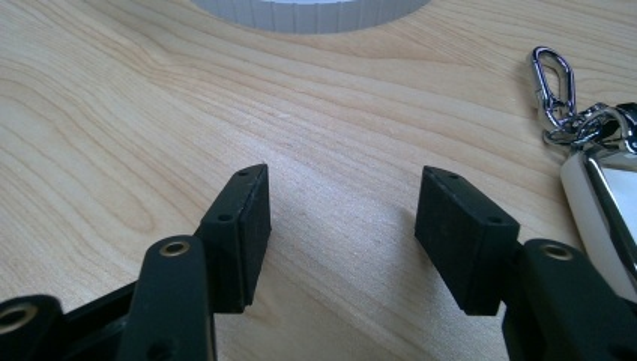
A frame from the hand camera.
Prompt: Give me the range from the camera to the keychain. I need it in cm. Return JSON.
Response: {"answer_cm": 10.5}

Prompt: Give me the depth of the spot at column 295, row 197. I need it in cm. Return JSON.
Response: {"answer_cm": 11.4}

